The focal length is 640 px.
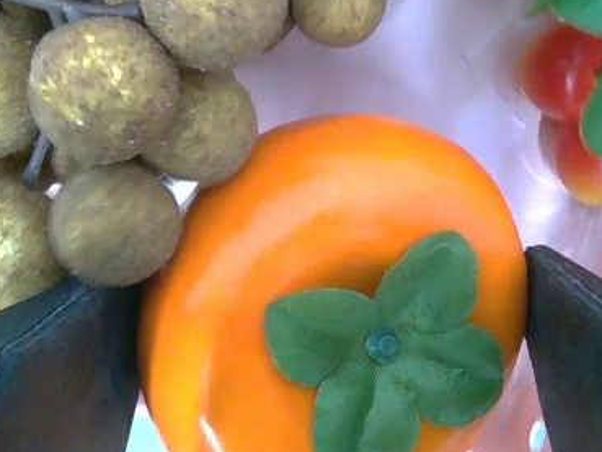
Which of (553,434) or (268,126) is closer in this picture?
(553,434)

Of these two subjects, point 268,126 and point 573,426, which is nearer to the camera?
point 573,426

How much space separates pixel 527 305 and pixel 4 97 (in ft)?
0.36

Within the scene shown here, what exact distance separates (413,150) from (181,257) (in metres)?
0.04

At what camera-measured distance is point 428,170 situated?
114 millimetres

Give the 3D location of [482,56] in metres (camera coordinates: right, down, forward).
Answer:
(0.051, -0.047, 0.173)

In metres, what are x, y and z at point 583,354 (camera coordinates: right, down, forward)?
(0.049, 0.022, 0.108)

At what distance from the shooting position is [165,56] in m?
0.10

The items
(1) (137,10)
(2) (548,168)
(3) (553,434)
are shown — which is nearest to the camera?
(1) (137,10)

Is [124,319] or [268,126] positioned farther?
[268,126]

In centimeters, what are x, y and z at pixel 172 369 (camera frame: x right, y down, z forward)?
(-2.2, 2.4, 11.2)

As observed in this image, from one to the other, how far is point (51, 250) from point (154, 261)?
0.02 m

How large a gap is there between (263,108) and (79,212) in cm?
9.1

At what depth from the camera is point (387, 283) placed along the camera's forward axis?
0.353ft

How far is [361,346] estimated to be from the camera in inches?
4.33

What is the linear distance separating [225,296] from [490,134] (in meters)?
0.10

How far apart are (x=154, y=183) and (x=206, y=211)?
11mm

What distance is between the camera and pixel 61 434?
4.08 inches

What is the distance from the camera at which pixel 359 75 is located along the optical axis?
0.587ft

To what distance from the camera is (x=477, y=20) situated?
0.559ft

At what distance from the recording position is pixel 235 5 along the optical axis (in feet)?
0.31

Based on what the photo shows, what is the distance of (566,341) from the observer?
0.380 ft

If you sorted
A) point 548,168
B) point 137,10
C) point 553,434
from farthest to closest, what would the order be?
point 548,168, point 553,434, point 137,10
